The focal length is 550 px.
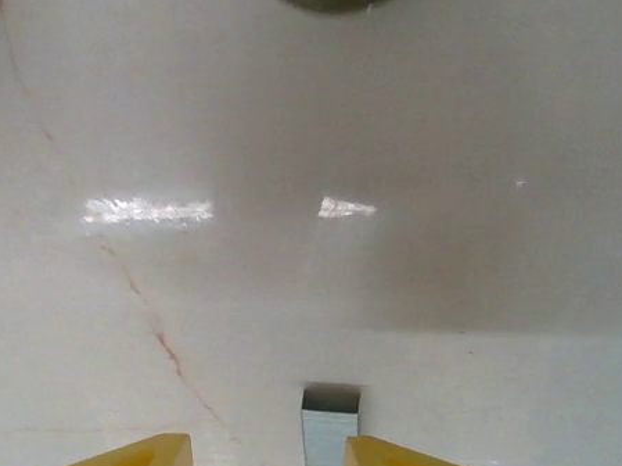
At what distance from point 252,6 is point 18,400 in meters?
0.117

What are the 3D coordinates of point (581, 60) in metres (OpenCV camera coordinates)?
(0.037, -0.024, 0.080)

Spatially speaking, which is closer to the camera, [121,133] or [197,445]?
[121,133]

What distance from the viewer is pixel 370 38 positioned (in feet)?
0.266

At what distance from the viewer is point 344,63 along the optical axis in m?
0.083

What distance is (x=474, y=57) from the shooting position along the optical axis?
0.266ft

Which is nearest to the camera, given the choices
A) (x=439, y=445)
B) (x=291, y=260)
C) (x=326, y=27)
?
(x=326, y=27)

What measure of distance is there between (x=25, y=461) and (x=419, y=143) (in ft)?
0.472

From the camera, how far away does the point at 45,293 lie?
0.375 feet

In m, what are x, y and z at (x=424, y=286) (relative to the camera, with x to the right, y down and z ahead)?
(0.021, 0.010, 0.102)

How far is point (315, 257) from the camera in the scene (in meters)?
0.101

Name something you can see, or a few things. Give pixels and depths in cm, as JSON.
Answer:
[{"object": "counter", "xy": [443, 251], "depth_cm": 9.8}, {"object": "strip", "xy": [330, 429], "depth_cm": 12.1}]

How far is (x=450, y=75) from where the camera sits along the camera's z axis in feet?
0.271

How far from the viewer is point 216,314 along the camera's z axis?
0.365ft

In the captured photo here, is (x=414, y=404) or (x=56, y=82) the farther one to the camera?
(x=414, y=404)

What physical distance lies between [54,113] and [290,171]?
0.139ft

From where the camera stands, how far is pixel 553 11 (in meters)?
0.077

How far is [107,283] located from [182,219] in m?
0.025
